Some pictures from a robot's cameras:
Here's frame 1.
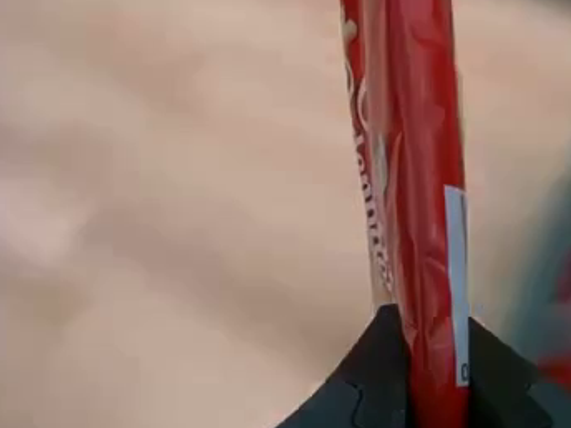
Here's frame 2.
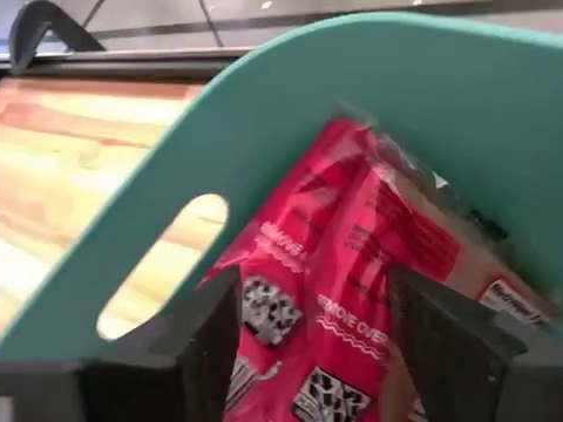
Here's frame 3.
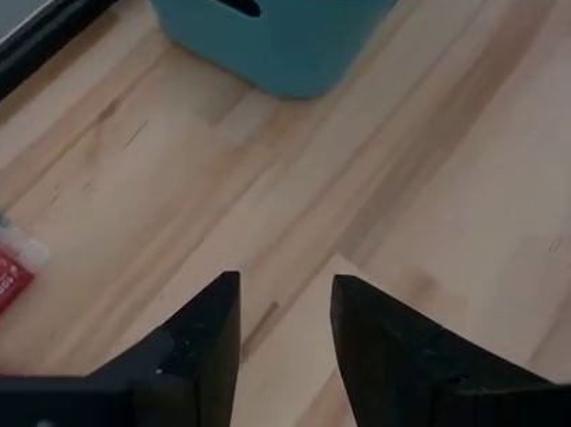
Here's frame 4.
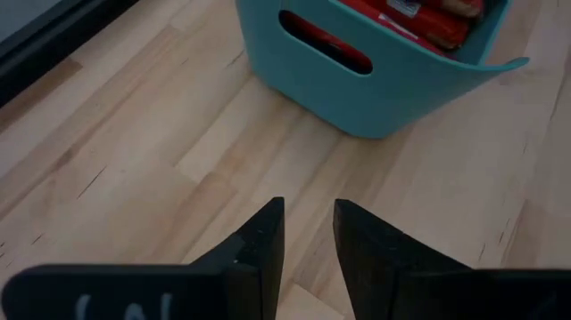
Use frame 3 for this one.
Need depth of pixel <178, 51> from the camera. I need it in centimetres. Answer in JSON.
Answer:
{"result_cm": 33.5}
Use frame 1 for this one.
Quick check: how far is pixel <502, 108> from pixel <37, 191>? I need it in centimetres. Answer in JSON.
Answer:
{"result_cm": 29.8}
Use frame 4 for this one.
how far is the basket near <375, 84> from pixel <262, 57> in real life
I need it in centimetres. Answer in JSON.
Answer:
{"result_cm": 8.5}
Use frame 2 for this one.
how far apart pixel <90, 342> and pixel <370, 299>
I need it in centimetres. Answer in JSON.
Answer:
{"result_cm": 9.8}
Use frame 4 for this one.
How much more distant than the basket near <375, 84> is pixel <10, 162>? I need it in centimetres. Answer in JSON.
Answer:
{"result_cm": 3.0}
